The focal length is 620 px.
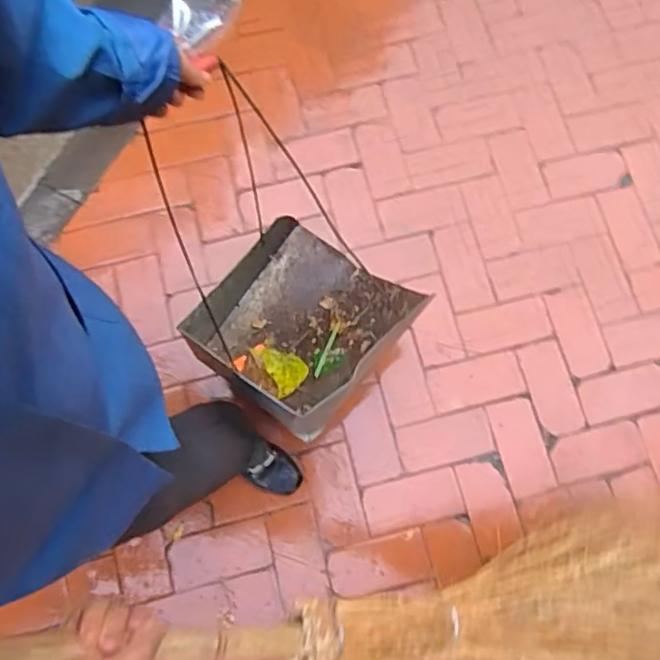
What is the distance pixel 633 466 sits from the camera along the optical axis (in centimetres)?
119.9

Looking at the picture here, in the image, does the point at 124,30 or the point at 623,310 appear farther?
the point at 623,310

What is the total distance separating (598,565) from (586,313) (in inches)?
23.42

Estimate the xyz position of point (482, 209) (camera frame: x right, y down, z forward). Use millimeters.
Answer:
(329, -259, 1337)

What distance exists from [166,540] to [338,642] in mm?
708

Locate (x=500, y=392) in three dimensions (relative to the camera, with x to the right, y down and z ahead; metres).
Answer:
(0.341, 0.124, 1.240)

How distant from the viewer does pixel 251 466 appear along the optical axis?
3.741ft

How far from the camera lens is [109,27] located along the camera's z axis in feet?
1.677

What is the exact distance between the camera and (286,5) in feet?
5.021

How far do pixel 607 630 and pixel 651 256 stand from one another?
2.647 feet

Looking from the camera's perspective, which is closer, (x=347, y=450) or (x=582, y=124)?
(x=347, y=450)

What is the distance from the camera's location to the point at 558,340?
4.170ft

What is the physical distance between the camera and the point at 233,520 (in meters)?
1.194

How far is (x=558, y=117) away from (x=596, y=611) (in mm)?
1043

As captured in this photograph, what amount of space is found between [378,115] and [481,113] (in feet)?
0.753

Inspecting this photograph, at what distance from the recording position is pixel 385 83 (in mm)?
1418

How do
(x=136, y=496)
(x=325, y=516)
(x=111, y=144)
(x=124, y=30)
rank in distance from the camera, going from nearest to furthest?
1. (x=124, y=30)
2. (x=136, y=496)
3. (x=325, y=516)
4. (x=111, y=144)

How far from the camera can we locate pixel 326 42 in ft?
4.908

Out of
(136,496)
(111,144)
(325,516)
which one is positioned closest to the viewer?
(136,496)

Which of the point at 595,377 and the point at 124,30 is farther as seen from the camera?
the point at 595,377

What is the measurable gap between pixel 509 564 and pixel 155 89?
693 millimetres

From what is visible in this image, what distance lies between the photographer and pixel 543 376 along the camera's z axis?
1.251m

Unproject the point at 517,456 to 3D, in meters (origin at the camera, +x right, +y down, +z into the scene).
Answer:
(0.366, 0.247, 1.213)
